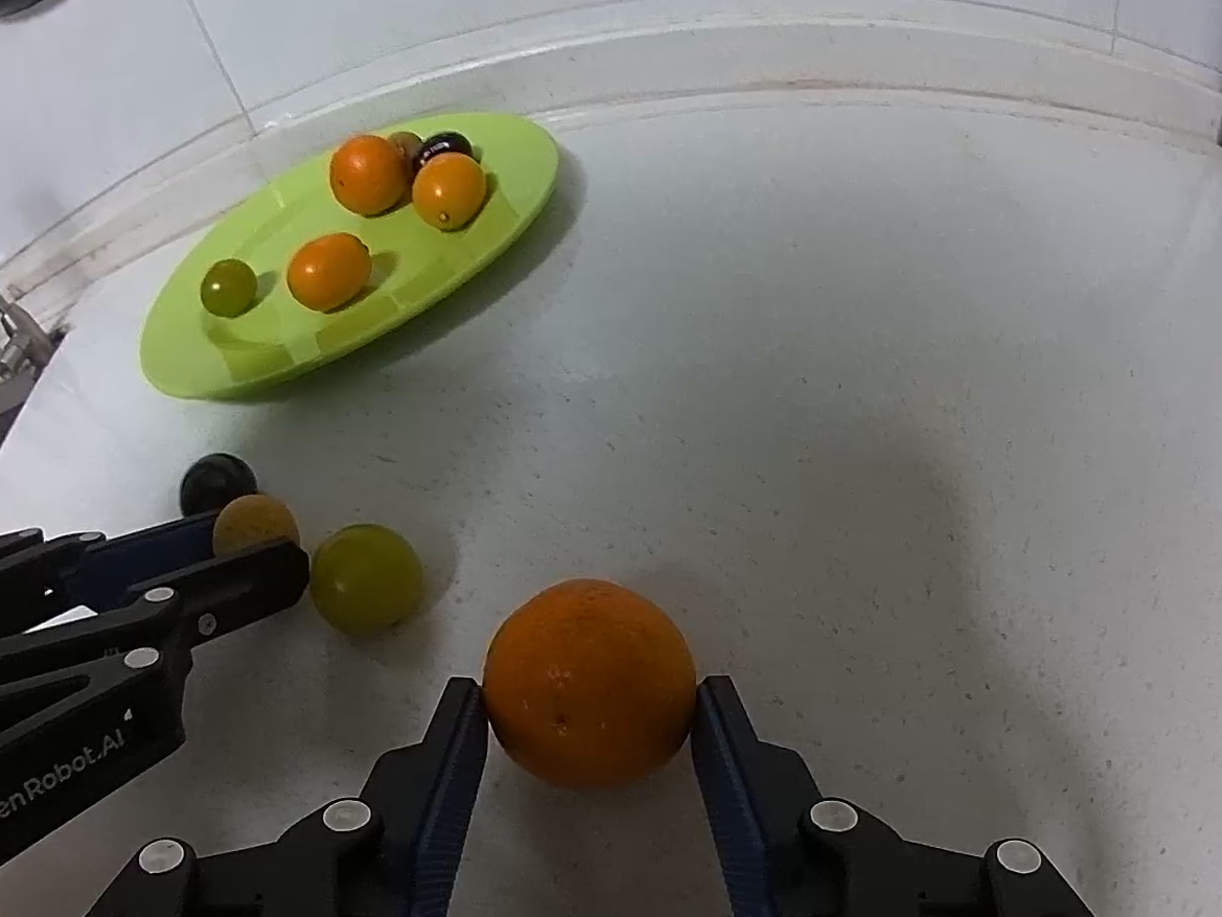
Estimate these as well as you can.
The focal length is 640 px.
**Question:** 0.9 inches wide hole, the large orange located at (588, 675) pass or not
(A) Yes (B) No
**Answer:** B

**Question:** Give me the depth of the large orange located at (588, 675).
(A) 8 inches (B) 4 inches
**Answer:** B

